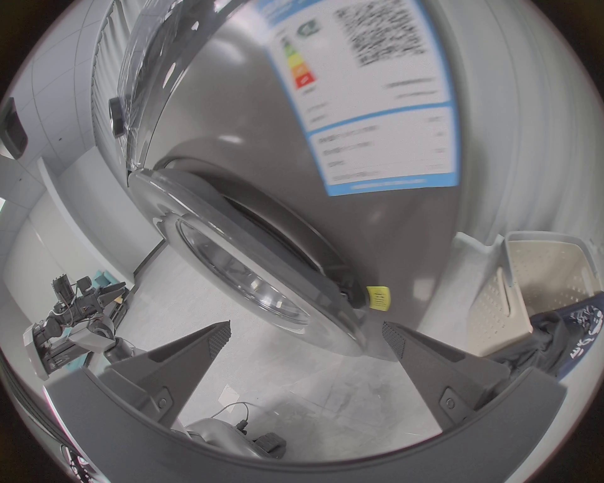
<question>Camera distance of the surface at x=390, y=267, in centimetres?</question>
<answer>10.9</answer>
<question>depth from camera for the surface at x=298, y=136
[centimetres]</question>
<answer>7.0</answer>
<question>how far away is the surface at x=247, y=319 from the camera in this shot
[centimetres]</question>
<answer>79.0</answer>
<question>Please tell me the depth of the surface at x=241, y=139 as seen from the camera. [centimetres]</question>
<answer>8.3</answer>
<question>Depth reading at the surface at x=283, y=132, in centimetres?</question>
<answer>7.2</answer>
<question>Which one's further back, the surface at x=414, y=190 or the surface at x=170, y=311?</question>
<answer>surface at x=170, y=311</answer>
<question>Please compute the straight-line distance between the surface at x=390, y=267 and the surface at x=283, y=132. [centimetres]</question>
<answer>10.9</answer>
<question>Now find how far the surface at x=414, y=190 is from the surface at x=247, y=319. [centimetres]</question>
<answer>91.4</answer>
